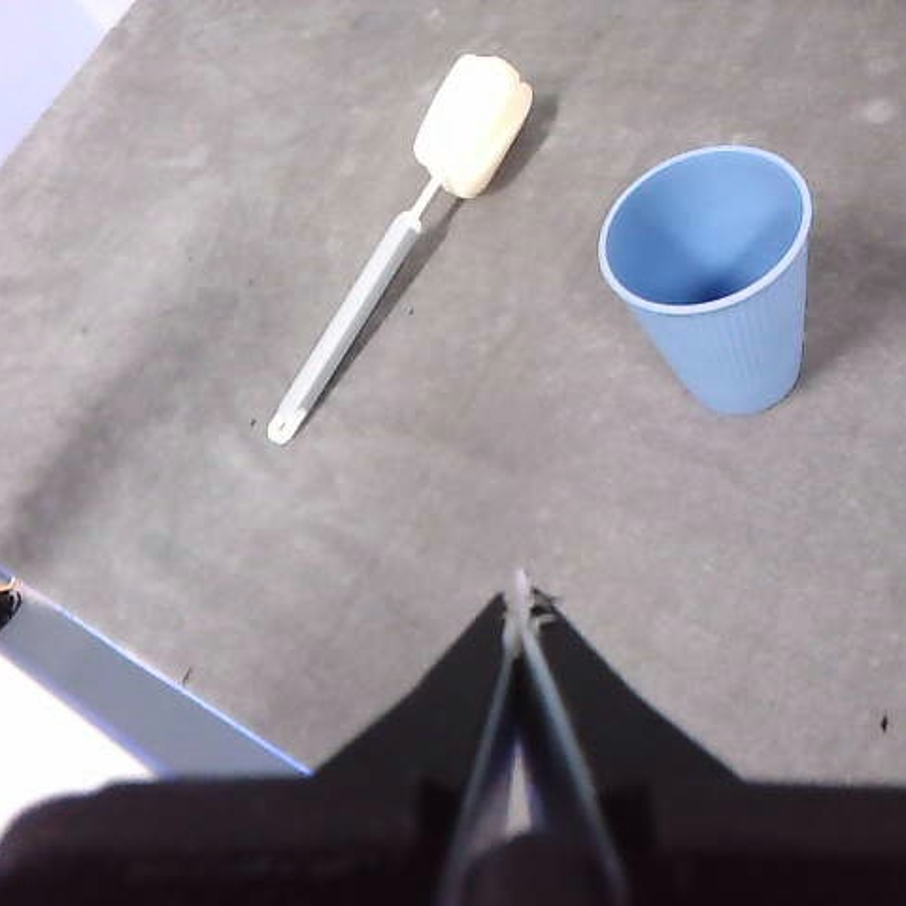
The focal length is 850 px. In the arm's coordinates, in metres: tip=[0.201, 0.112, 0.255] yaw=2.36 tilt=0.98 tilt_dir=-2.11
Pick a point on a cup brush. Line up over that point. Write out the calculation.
Cup brush: at (397, 236)
Where the gripper would land: (724, 844)
Error right in the picture ≈ -0.154 m
Error up in the picture ≈ 0.340 m
Picture right, in the arm's axes = (cos(yaw), sin(yaw)) = (cos(2.36), sin(2.36)) = (-0.710, 0.704)
Picture up, in the arm's axes = (-sin(yaw), cos(yaw)) = (-0.704, -0.710)
Move = error right · picture right + error up · picture up = -0.154 · (-0.710, 0.704) + 0.340 · (-0.704, -0.710) = (-0.130, -0.350) m
New position = tip + move = (0.201, 0.112) + (-0.130, -0.350) = (0.071, -0.238) m
Distance to move = √((-0.130)² + (-0.350)²) = 0.373 m
Lined up to begin with (within 0.02 m)? 0.373 ≥ 0.02, so no
